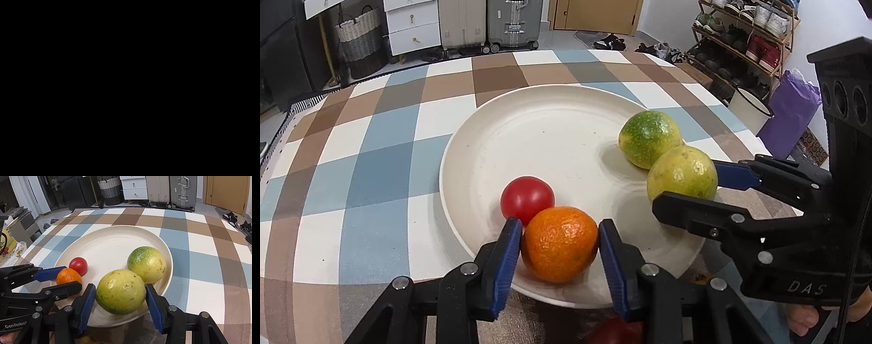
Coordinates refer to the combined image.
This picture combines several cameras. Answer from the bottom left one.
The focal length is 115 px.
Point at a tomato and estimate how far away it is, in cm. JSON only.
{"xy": [78, 265], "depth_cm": 18.1}
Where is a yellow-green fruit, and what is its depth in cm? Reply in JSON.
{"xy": [120, 291], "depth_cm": 9.9}
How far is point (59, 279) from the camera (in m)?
0.15
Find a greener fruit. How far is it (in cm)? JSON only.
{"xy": [146, 264], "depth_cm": 13.8}
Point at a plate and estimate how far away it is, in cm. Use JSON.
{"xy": [111, 245], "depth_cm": 24.8}
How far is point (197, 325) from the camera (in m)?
0.06
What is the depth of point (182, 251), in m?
0.21
